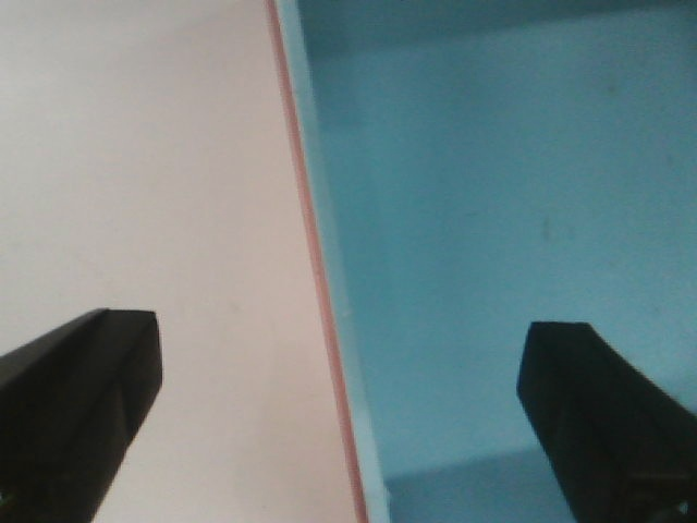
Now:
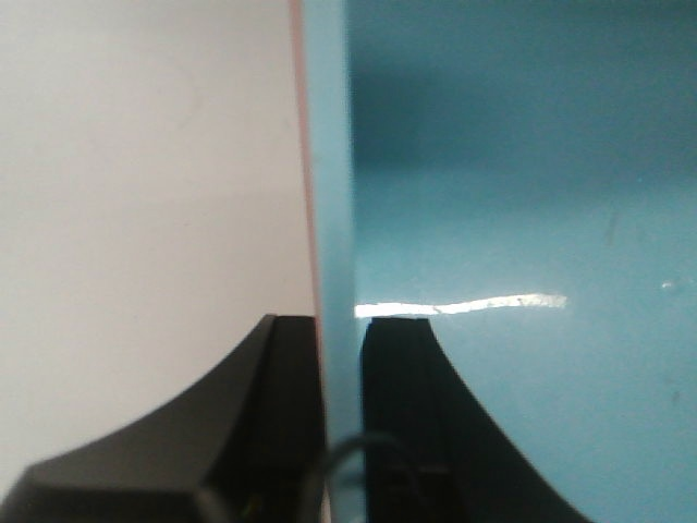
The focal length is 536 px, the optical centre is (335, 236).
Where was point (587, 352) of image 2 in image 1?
out of view
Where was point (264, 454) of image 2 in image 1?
on the gripper
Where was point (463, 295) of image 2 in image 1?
out of view
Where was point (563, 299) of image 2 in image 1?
out of view
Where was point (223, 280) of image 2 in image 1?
out of view
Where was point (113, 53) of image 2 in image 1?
[27, 266]
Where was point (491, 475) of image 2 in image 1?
on the gripper
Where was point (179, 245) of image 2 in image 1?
[159, 506]
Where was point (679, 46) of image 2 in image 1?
out of view
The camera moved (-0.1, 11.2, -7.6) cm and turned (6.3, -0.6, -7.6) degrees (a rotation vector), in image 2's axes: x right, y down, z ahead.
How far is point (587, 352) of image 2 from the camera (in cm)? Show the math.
Same point in image 1: out of view, so can't triangulate
Depth by eye ≈ 19.6 cm
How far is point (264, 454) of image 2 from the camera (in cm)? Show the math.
Same point in image 1: it moves with the camera, so can't triangulate
Depth by eye ≈ 7.3 cm
